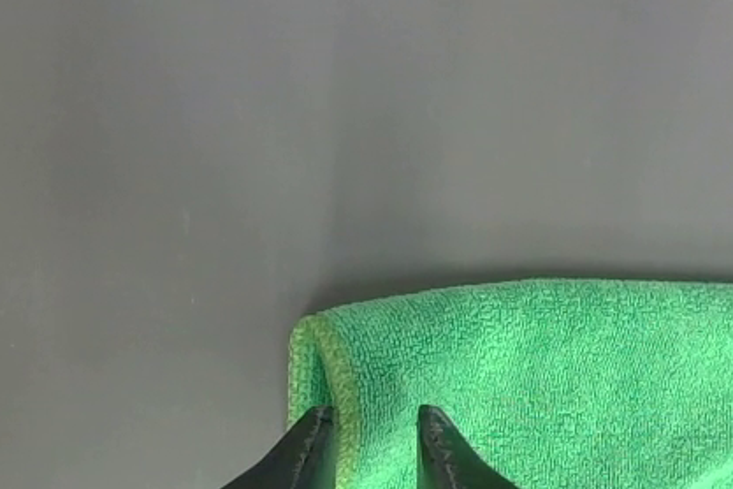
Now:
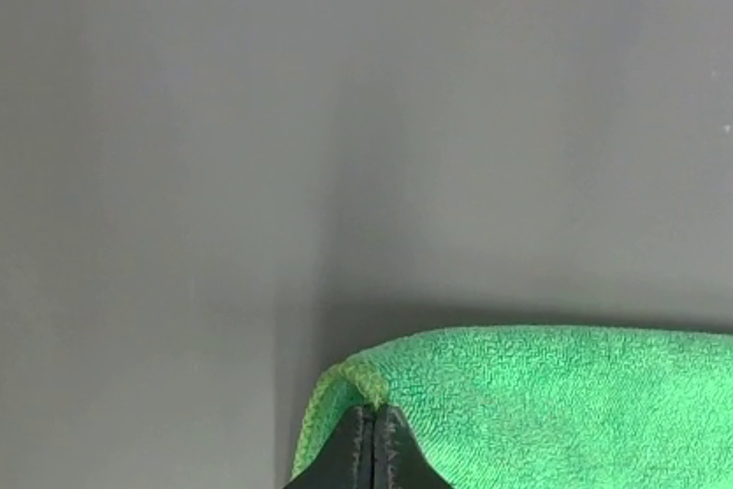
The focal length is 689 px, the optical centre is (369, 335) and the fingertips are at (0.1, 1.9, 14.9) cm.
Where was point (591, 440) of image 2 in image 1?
[602, 410]
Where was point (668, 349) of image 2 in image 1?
[684, 310]
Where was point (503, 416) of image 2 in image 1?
[501, 386]
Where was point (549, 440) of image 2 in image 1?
[555, 412]
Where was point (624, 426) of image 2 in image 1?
[641, 393]
